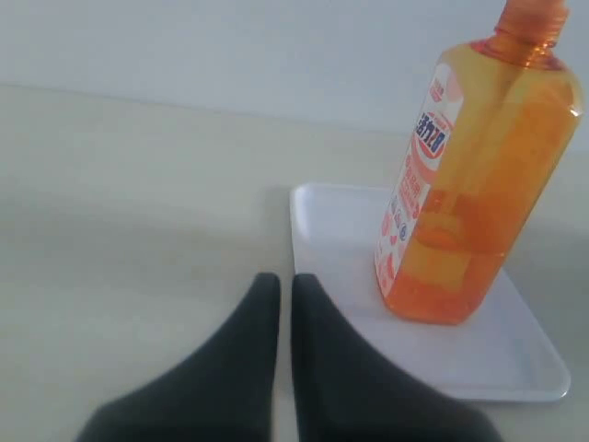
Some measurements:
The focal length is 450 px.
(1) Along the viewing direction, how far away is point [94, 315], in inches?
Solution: 13.1 inches or so.
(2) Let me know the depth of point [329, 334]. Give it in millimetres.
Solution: Its depth is about 91 millimetres.
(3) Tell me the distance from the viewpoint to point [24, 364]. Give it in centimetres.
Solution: About 29.4 centimetres.
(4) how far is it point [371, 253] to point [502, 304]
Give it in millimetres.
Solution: It comes to 120 millimetres.
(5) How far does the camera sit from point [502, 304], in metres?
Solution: The depth is 0.395 metres.
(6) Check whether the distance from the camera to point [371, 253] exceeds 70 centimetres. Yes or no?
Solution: No.
